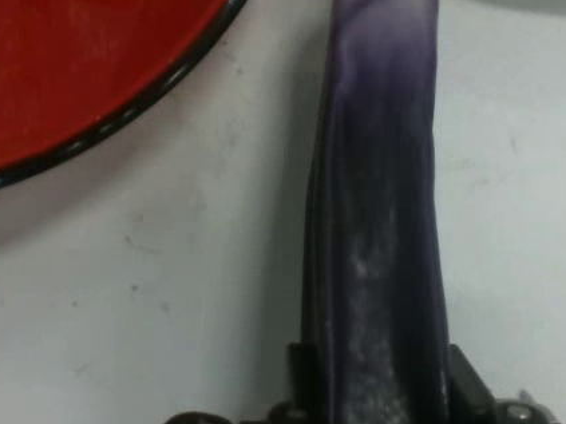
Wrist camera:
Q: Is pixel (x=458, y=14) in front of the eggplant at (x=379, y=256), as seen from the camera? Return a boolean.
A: False
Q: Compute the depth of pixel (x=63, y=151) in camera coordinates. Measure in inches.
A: Its depth is about 8.6 inches.
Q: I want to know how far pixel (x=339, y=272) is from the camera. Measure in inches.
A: The depth is 6.7 inches.
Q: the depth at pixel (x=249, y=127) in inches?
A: It's 10.0 inches away.
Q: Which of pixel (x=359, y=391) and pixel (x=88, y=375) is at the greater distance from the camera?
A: It's pixel (x=88, y=375).
